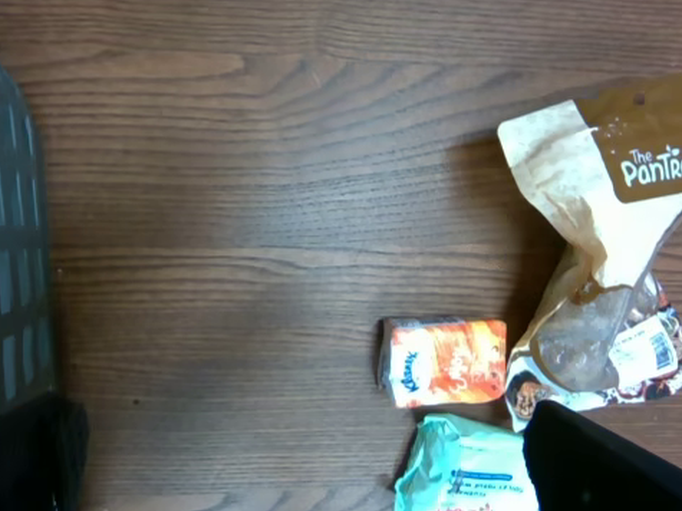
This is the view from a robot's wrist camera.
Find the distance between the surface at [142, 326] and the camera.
28.6 centimetres.
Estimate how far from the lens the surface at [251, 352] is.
30.0 centimetres.
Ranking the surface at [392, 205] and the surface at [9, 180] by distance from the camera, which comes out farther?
The surface at [392, 205].
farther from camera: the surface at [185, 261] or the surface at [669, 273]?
The surface at [669, 273].
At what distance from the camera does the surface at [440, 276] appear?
32.2 centimetres.
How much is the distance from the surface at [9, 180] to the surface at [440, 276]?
25.4 centimetres.
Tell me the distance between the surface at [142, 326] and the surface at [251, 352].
7.1 centimetres.
